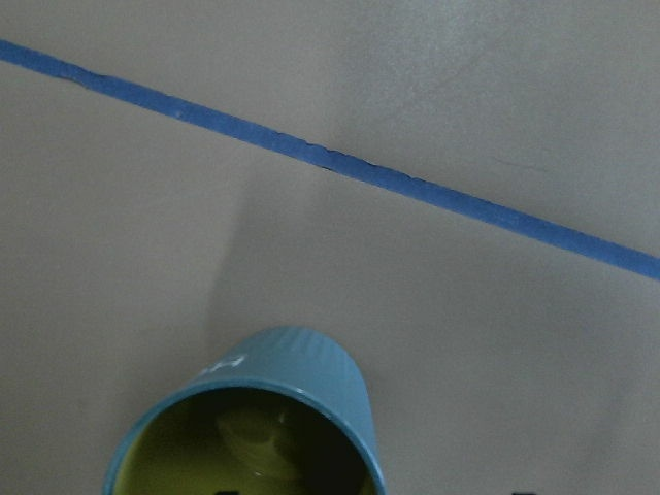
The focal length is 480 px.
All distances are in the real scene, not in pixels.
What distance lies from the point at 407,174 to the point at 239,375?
0.396ft

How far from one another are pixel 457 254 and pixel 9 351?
223 millimetres

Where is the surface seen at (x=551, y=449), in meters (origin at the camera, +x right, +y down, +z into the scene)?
(0.104, 0.096, 0.225)

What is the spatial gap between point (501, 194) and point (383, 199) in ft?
0.182

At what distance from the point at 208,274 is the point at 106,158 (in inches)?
2.97

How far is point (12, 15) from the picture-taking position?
0.763 ft

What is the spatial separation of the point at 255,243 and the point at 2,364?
0.139 metres

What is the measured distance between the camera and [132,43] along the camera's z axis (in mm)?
230

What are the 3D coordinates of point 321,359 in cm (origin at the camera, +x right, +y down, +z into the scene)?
(-0.4, 4.6, 19.4)

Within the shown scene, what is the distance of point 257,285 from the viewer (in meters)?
0.229

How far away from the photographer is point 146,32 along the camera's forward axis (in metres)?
0.230

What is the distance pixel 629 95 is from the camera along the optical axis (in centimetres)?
22.2

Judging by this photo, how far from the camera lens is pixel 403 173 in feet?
0.742

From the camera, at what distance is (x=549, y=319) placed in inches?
8.83

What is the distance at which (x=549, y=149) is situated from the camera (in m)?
0.223

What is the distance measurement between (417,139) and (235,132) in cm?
8.7

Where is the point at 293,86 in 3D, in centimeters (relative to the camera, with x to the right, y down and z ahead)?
(-1.8, -7.6, 22.8)

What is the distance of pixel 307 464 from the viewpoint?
22.1 cm
